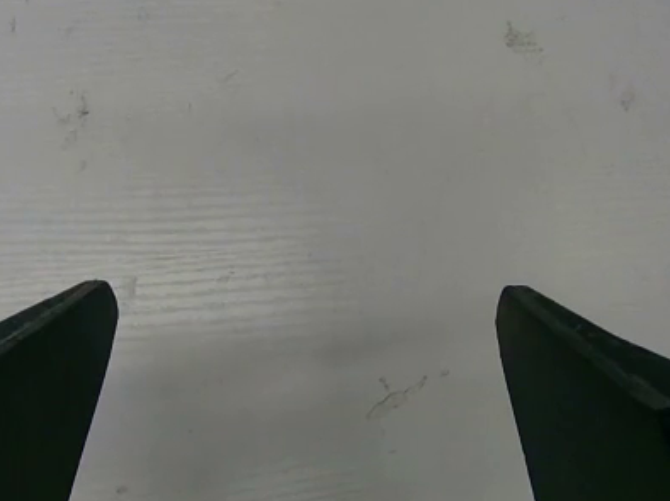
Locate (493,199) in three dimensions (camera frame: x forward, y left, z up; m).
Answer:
(0.286, -0.068, 0.022)

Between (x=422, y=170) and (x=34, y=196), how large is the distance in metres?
0.155

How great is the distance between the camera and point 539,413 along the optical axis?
124 millimetres

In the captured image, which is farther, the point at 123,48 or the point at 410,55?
the point at 410,55

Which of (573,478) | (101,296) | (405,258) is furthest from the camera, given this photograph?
(405,258)

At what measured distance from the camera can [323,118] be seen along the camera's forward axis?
276 mm

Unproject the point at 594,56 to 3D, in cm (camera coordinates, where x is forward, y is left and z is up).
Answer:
(30.5, -12.1, 9.0)

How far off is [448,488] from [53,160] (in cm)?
20.1

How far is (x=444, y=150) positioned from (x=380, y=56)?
4.9cm

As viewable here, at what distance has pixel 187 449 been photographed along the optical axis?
0.821ft

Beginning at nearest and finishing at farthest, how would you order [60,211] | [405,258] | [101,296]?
[101,296] → [60,211] → [405,258]

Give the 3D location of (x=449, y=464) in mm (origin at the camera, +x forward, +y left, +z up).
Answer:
(268, -46, -85)

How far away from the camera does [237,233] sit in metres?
0.263

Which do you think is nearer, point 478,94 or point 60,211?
point 60,211

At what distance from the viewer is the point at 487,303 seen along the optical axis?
28.0 centimetres

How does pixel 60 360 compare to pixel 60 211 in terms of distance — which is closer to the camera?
pixel 60 360

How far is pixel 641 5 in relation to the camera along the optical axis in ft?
1.031

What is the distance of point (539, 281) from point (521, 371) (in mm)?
160

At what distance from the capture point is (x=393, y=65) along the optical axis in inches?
11.22

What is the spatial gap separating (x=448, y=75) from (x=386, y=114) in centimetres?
3.4

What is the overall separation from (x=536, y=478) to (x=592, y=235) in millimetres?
190

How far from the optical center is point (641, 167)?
0.303 meters

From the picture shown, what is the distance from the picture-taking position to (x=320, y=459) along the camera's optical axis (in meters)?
0.259
